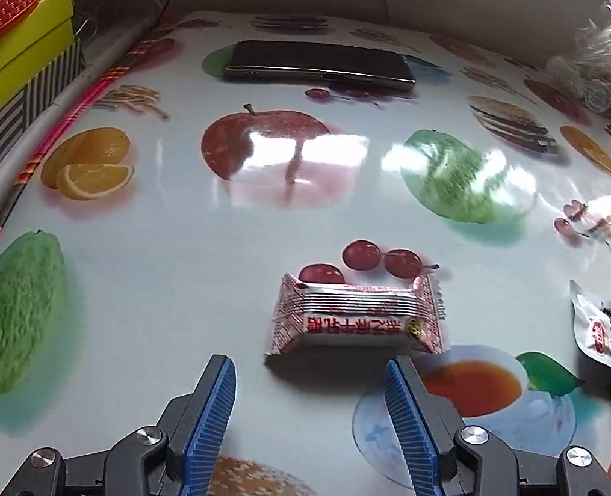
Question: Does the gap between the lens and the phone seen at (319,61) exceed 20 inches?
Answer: No

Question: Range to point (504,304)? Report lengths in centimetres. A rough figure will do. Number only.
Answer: 16

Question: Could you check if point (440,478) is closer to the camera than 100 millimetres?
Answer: Yes

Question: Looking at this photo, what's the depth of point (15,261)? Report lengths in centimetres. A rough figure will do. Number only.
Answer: 15

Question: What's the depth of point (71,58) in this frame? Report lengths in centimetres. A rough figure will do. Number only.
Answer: 28

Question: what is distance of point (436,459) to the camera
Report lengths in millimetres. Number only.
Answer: 68

